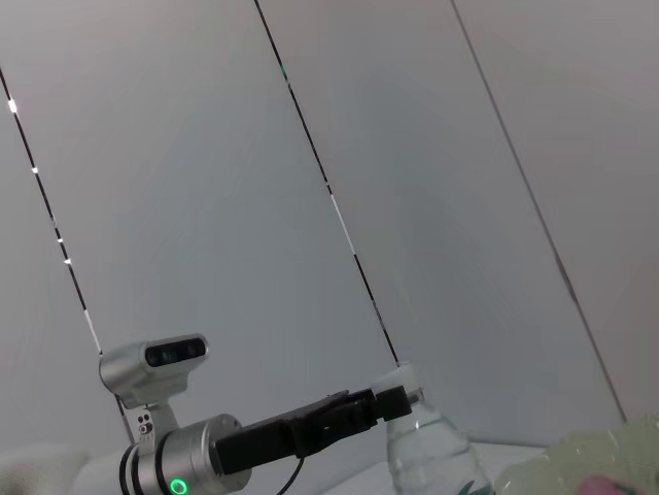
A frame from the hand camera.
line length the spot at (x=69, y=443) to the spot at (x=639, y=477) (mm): 673
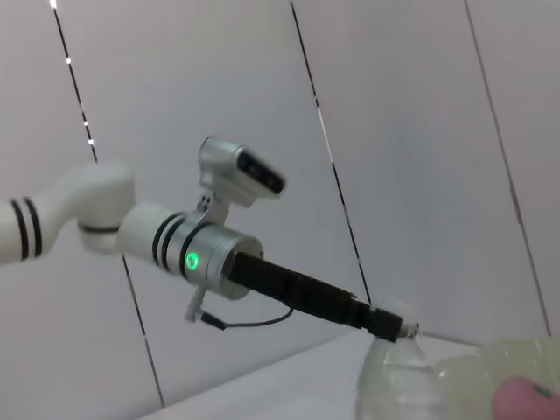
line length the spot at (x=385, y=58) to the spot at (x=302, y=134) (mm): 250
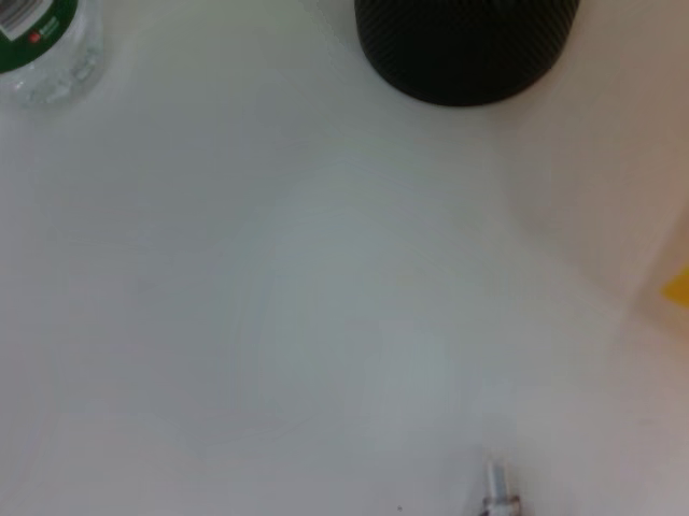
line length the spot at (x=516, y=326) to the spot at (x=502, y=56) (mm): 89
